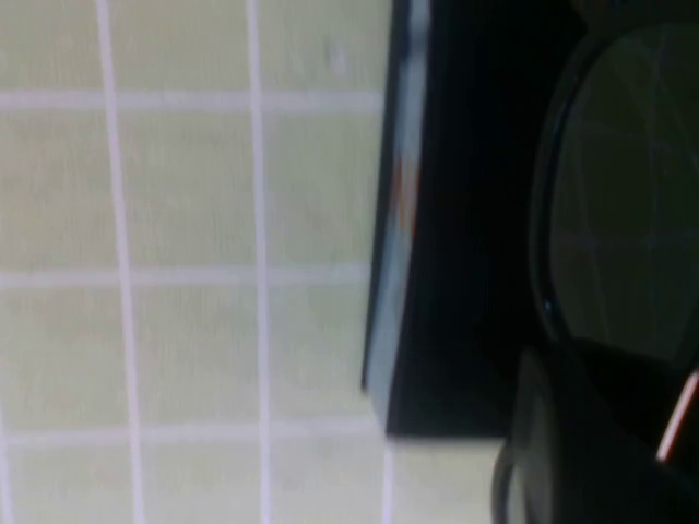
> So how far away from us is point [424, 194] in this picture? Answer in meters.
about 0.170 m
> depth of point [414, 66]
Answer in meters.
about 0.174 m
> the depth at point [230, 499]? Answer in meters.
about 0.215 m
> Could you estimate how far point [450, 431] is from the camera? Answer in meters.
about 0.180 m
